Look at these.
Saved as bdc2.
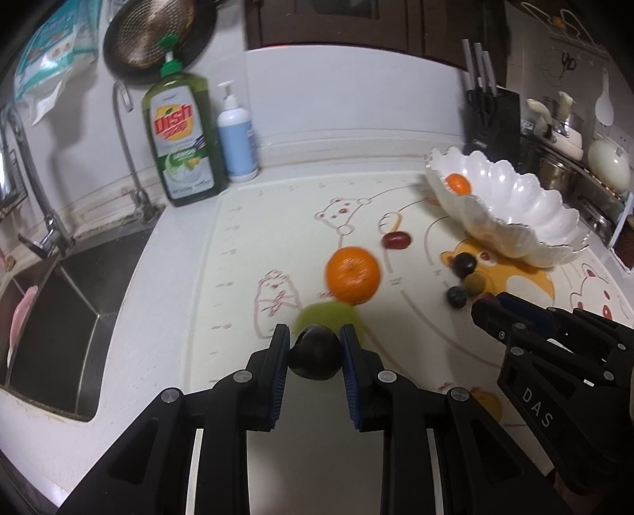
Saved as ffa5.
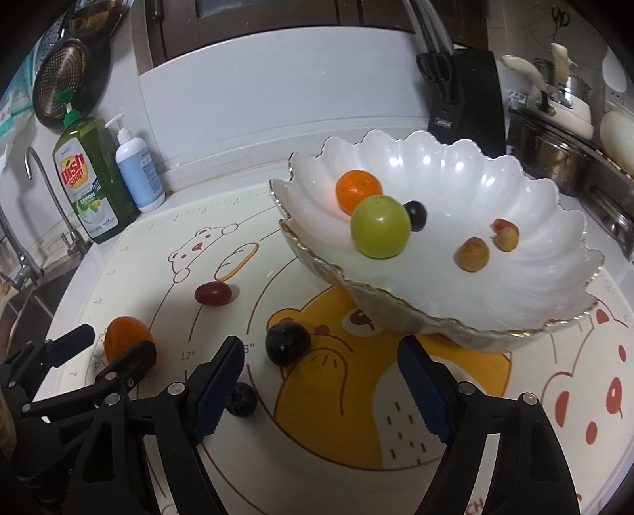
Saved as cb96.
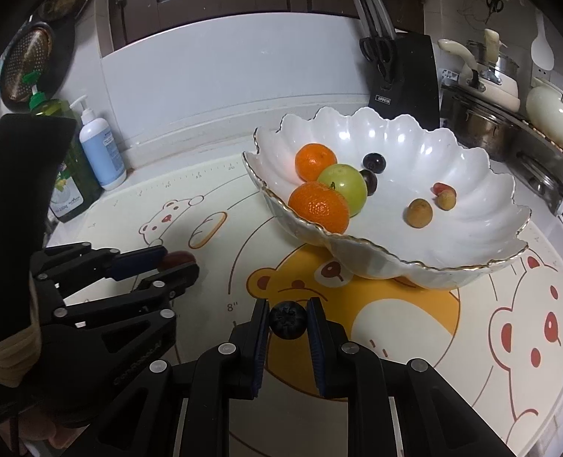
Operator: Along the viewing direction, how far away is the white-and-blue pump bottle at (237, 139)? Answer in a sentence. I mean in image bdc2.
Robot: I'd estimate 35.4 centimeters.
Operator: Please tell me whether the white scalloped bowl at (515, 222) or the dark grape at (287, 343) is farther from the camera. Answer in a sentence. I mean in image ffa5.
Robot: I think the white scalloped bowl.
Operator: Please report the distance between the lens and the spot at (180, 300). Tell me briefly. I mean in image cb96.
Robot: About 17.0 centimeters.
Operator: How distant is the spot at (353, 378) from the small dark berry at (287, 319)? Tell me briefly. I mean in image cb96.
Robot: About 5.6 centimeters apart.
